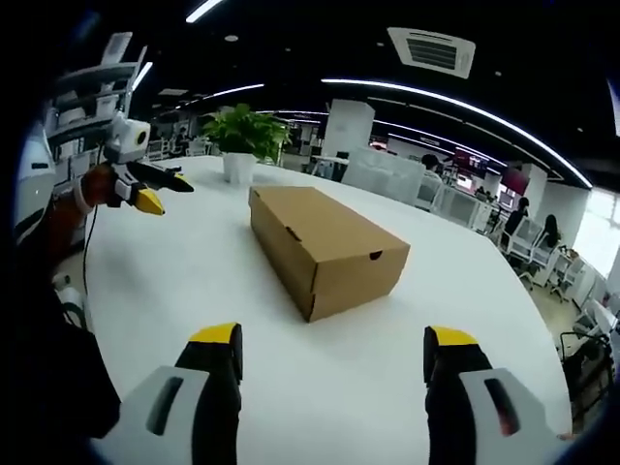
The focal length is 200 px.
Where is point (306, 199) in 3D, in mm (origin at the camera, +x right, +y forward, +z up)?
(-33, 387, 72)

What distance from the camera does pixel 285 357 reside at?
188 mm

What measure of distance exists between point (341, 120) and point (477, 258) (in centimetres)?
487.0

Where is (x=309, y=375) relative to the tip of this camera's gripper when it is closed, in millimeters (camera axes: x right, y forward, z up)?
(-26, 46, -87)

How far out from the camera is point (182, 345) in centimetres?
15.9

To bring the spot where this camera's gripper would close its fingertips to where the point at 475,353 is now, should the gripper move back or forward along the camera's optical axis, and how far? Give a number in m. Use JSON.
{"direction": "back", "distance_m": 0.066}

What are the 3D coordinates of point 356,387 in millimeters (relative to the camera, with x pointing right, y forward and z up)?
(34, 165, -156)

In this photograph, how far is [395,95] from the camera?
11.850 ft

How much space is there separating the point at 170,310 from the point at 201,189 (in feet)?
1.850

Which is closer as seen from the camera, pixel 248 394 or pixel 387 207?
pixel 248 394

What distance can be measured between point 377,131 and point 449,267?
5427 mm

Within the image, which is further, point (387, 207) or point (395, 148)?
point (395, 148)

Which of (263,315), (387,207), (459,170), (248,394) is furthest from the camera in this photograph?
(459,170)

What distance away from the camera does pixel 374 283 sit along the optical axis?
0.876ft

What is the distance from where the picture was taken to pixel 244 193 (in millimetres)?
658

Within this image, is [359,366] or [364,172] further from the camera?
[364,172]

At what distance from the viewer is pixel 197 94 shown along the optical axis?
11.911ft

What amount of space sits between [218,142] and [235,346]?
798 millimetres

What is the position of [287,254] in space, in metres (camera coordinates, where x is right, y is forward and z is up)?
(-0.047, 0.258, -0.023)

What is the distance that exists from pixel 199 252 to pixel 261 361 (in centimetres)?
23.5

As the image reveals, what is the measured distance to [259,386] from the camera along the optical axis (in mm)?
150

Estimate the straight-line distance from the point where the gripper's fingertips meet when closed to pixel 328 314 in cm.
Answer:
12.8

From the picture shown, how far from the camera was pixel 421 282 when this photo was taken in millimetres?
365

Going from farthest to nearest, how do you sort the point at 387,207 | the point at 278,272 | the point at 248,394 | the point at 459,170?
the point at 459,170
the point at 387,207
the point at 278,272
the point at 248,394

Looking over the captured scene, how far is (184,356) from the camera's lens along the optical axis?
0.062m

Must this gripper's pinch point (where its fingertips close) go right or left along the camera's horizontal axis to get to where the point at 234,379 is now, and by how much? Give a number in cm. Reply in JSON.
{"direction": "left", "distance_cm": 5.0}

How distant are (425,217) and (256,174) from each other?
0.842m
